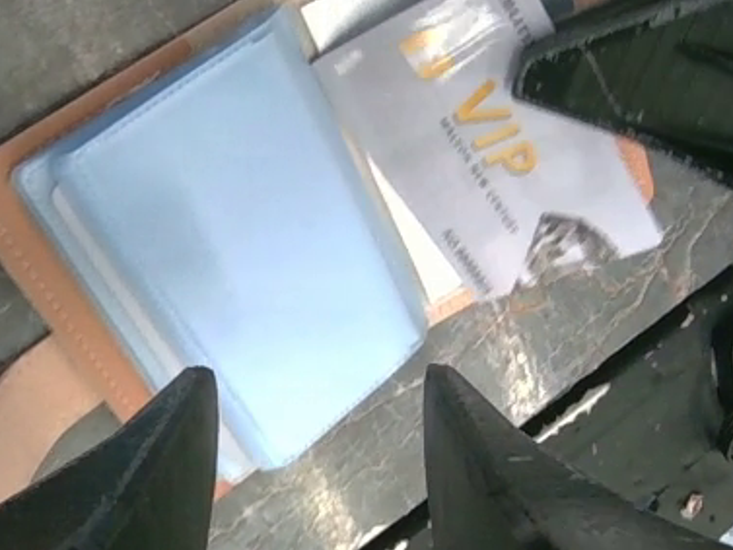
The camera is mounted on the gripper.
> How much extra distance from the camera does the spot at pixel 300,547 have compared with the spot at pixel 61,327 in centimeters?
6.1
> Going by depth from the camera, is the spot at pixel 706,290 the nearer one relative to the spot at pixel 471,2? (Y/N)
N
> I want to know how far the spot at pixel 154,341 is from the spot at pixel 300,547. Measure in centimeters.
9.0
> Does the spot at pixel 385,346 appear deeper in the image than the spot at pixel 343,92? (Y/N)
Y
> Under 8 centimetres from the camera, the spot at pixel 154,341? (Y/N)
N
